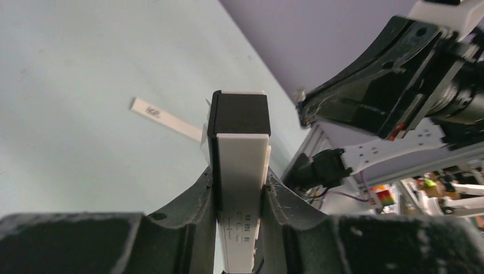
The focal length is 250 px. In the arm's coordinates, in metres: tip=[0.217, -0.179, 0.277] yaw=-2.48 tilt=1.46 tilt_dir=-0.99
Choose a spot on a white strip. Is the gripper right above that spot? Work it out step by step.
White strip: pixel (141, 107)
Spot straight below the gripper: (113, 235)
Error right in the picture ≈ -0.011 m, ignoring height (the point only appears right of the landing spot because of the viewpoint)
Error up in the picture ≈ 0.219 m
Picture right, in the arm's axes = (cos(yaw), sin(yaw)) = (cos(-2.48), sin(-2.48)) = (-0.789, -0.614)
Picture up, in the arm's axes = (-sin(yaw), cos(yaw)) = (0.614, -0.789)
Move = error right · picture right + error up · picture up = -0.011 · (-0.789, -0.614) + 0.219 · (0.614, -0.789) = (0.143, -0.166) m
Goal = tip + move = (0.217, -0.179) + (0.143, -0.166) = (0.360, -0.345) m
Distance to move = √(0.143² + (-0.166)²) = 0.219 m
Lined up (within 0.02 m)? 0.219 ≥ 0.02, so no
